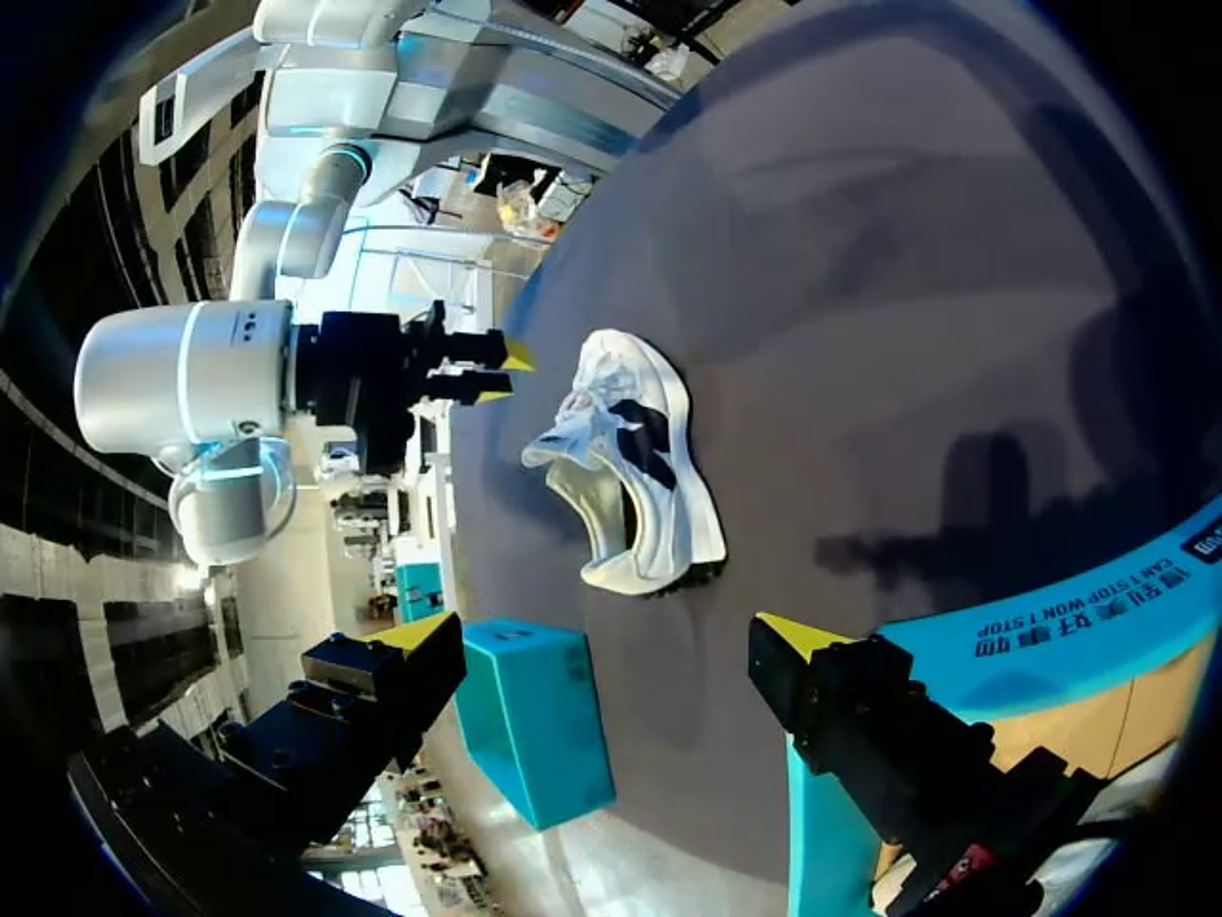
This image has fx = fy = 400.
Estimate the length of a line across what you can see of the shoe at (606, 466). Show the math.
Actual size ≈ 13.4 cm
Edge pixels: (547, 481), (688, 447)
Size in the image = sqrt((688 - 547)^2 + (481 - 447)^2) = 145 px
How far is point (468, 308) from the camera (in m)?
3.185
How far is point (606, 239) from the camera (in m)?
0.509
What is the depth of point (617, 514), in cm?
37.6
